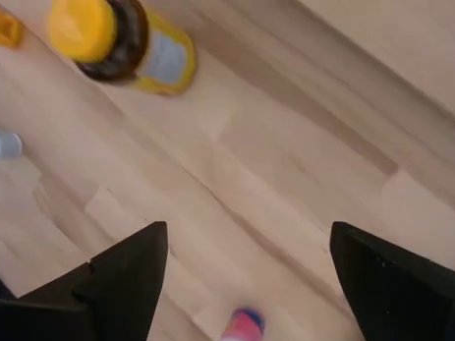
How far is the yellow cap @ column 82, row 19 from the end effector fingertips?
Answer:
18.9 cm
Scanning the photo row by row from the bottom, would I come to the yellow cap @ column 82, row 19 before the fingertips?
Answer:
no
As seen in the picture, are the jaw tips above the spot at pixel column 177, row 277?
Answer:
yes
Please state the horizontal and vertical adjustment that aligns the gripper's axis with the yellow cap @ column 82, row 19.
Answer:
left 10.4 cm; up 8.1 cm
